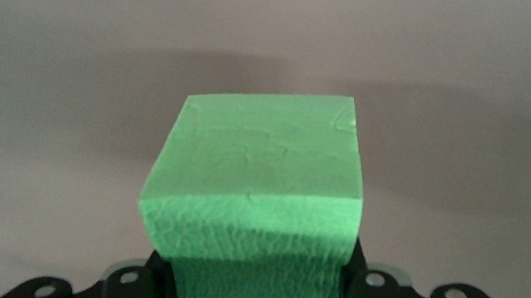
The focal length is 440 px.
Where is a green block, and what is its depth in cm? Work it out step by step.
Pixel: (250, 201)
Edges: (144, 223), (359, 223)
Span in the image = 359 - 144 = 215 px
True span ≈ 5.9 cm
Depth = focal length * true span / span in the image = 440 * 5.9 / 215 = 12.1 cm
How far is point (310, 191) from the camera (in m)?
0.120
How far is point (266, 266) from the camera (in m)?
0.126
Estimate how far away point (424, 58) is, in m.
0.235
